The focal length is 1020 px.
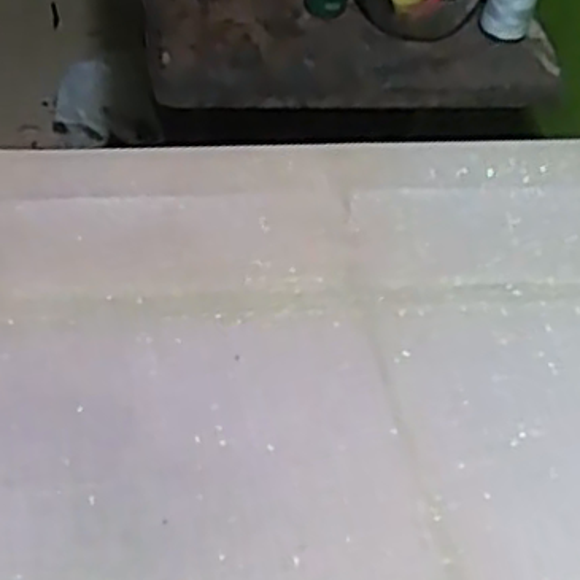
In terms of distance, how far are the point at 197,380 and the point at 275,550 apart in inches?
5.24

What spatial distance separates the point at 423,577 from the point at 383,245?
269 millimetres

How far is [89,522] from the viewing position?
2.052ft

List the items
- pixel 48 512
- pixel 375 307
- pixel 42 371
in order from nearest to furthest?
pixel 48 512 → pixel 42 371 → pixel 375 307

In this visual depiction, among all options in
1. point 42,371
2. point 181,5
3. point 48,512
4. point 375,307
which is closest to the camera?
point 48,512

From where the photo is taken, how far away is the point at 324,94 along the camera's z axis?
94.8cm

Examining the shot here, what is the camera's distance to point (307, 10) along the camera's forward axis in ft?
3.295

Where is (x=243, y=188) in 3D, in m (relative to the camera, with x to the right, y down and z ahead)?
(-0.037, -0.082, 0.815)

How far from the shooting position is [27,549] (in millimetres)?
609

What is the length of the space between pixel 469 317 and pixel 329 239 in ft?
0.400

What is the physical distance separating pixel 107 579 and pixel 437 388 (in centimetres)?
27.1

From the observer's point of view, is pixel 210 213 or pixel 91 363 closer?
pixel 91 363

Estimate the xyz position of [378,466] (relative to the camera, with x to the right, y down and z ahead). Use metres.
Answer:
(0.059, 0.118, 0.691)

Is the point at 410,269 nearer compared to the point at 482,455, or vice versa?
the point at 482,455

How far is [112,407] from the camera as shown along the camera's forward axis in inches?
26.77

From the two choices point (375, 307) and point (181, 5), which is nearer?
point (375, 307)

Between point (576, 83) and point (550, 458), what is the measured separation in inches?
17.00

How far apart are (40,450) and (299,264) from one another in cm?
24.6

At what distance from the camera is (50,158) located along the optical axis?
81.2 cm

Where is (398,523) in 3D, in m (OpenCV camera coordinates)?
(0.069, 0.149, 0.661)

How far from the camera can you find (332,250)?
0.795m

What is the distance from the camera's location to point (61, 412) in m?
0.671

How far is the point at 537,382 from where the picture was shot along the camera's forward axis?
74.4 centimetres
